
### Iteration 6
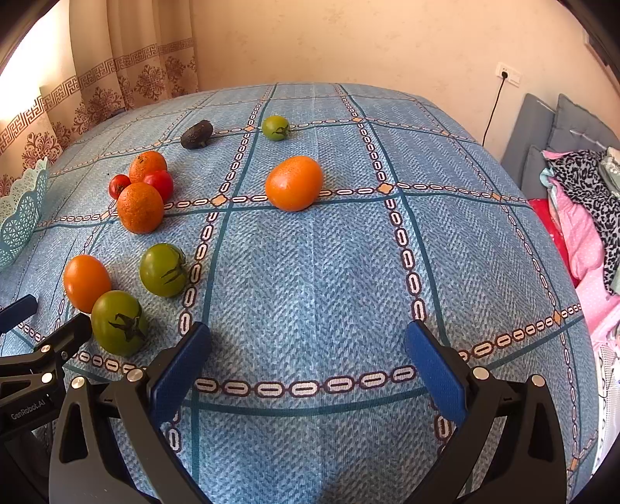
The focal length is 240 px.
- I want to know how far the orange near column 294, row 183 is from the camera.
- 14.2 centimetres
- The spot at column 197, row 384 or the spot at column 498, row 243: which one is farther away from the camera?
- the spot at column 498, row 243
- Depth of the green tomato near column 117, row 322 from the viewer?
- 8.4 centimetres
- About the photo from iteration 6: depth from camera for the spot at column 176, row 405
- 6.5 centimetres

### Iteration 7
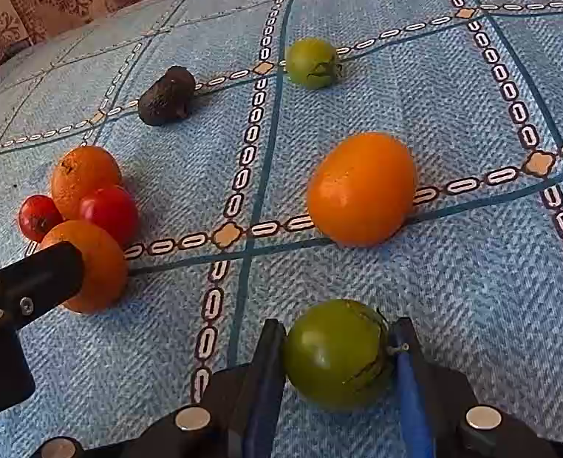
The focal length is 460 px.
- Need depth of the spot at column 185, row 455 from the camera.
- 7.2 centimetres
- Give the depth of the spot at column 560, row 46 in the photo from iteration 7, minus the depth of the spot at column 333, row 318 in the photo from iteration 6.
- 7.6 centimetres
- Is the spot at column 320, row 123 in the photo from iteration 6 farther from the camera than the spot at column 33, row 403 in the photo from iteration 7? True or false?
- true
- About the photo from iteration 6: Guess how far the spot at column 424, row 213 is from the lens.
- 15.1 centimetres
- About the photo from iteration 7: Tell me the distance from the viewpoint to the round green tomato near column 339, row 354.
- 10.4 centimetres
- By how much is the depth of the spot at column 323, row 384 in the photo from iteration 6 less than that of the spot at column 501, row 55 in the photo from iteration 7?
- 10.1 centimetres
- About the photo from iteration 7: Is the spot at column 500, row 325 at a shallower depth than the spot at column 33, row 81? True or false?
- true
